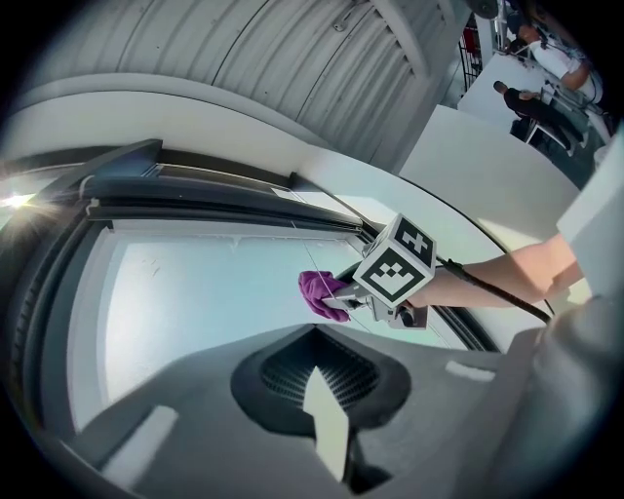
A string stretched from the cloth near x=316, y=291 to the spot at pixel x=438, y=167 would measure 0.686 metres.
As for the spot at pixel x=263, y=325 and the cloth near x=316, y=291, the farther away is the cloth near x=316, y=291.
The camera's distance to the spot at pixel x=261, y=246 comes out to 0.364 metres.
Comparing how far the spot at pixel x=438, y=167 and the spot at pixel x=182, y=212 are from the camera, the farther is the spot at pixel x=438, y=167.
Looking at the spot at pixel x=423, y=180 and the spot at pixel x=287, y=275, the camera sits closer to the spot at pixel x=287, y=275.
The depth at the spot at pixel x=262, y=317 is 0.221 metres.
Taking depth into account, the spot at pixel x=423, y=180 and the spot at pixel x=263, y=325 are 0.739 metres apart.
